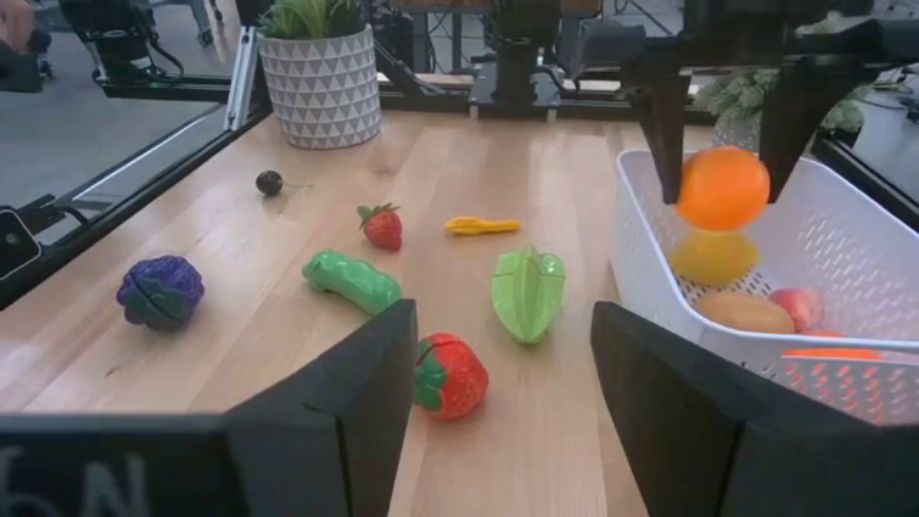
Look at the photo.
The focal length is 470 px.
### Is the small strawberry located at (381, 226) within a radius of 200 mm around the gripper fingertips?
No.

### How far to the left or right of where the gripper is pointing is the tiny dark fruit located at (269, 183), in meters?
Something like 0.199 m left.

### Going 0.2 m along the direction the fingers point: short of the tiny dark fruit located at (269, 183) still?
Yes.

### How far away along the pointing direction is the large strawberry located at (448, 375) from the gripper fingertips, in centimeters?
Roughly 11.2 cm ahead of the tips.

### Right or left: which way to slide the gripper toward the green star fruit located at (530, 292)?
right

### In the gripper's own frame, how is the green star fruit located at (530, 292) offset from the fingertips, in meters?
Move the gripper 0.037 m right, 0.073 m down and 0.181 m forward.

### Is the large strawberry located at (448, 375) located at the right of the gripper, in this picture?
No.

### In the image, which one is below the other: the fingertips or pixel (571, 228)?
In the image, the fingertips are below pixel (571, 228).

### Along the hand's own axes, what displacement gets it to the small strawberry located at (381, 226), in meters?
In the end effector's own frame, reaching the small strawberry located at (381, 226) takes a move of 0.074 m left, 0.057 m down and 0.275 m forward.

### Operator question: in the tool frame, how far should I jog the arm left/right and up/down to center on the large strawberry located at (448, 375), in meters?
The sideways and vertical offset from the gripper's axis to the large strawberry located at (448, 375) is 0.015 m left and 0.089 m down.

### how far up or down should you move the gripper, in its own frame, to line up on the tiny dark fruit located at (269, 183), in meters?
The TCP, moving up or down in the tool frame to center on the tiny dark fruit located at (269, 183), needs to go 0.039 m down.

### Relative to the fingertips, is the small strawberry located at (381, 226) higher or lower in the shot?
The small strawberry located at (381, 226) is higher in the shot.

